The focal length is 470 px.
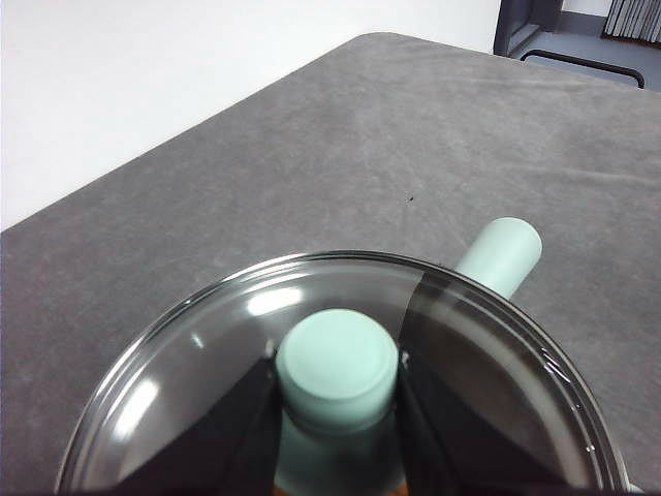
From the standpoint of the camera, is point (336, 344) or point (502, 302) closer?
point (336, 344)

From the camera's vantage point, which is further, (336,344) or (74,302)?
(74,302)

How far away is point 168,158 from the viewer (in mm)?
515

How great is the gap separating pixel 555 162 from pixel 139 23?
444 millimetres

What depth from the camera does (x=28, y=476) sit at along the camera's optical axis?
27.3 cm

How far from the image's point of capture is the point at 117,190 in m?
0.474

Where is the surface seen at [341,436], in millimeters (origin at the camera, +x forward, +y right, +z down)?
(105, 1, 42)

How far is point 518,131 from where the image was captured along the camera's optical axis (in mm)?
541

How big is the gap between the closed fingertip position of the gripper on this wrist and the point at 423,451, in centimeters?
4.2

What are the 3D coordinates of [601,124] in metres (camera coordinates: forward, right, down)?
(0.548, 0.306, -0.144)

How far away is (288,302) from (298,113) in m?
0.439

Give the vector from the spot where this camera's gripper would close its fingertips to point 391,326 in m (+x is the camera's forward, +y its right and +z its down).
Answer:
(0.064, 0.020, 0.001)

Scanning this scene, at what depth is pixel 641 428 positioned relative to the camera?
287mm

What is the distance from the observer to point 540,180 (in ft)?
1.552

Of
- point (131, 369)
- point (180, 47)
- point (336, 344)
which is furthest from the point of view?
point (180, 47)

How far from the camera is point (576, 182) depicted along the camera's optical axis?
0.469 m

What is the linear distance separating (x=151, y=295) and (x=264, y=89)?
0.369 meters

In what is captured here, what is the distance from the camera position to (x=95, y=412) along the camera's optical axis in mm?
144

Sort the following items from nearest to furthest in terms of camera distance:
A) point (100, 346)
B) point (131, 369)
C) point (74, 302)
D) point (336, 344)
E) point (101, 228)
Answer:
point (336, 344) → point (131, 369) → point (100, 346) → point (74, 302) → point (101, 228)

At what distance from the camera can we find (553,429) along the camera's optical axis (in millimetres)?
150

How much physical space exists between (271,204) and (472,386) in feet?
1.045

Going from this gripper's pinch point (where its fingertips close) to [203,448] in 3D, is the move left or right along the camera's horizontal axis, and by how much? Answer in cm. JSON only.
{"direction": "left", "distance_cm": 2.3}

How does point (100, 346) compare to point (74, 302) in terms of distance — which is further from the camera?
point (74, 302)

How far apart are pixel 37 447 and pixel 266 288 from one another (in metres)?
0.211

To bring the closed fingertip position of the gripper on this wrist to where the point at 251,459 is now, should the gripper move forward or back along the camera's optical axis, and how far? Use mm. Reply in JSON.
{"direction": "back", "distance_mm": 38}

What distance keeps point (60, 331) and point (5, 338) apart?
39 mm

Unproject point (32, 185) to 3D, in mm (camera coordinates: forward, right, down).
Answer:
(442, -286, -59)
